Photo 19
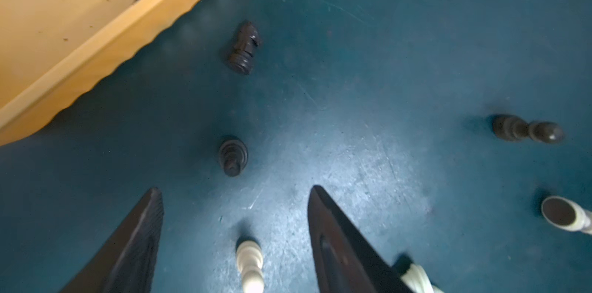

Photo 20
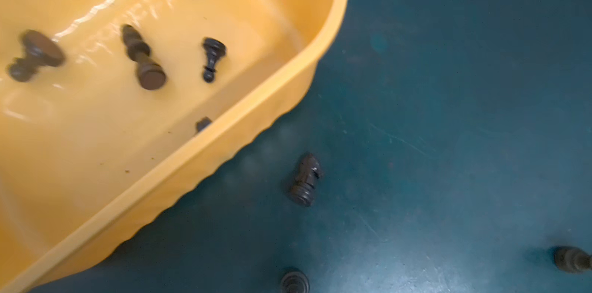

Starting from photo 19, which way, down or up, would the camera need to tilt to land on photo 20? up
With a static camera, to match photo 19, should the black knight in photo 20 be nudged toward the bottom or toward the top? toward the top
